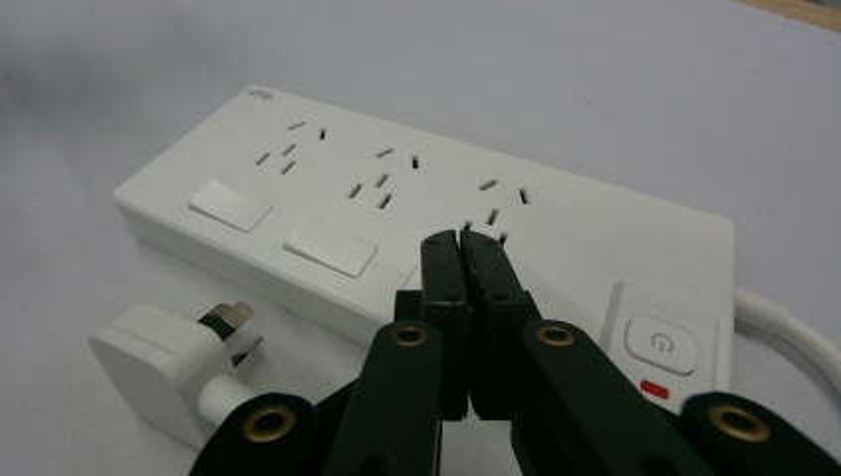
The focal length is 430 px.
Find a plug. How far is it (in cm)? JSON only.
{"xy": [167, 361], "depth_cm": 10.4}
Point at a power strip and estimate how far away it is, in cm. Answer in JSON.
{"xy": [298, 193], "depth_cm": 16.0}
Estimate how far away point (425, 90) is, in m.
0.24
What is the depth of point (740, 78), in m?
0.24
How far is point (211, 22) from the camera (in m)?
0.31
